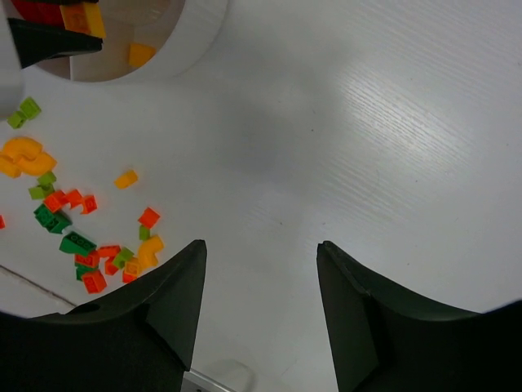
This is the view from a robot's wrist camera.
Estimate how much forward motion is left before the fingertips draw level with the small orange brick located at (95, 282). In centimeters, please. 8.8 cm
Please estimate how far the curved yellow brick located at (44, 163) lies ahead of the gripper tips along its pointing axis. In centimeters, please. 16.3 cm
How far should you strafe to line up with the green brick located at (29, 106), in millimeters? left: 227 mm
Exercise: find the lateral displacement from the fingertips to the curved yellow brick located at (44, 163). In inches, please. left: 8.8 in
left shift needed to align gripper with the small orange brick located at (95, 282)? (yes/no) yes
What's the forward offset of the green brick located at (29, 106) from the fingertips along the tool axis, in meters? 0.193 m
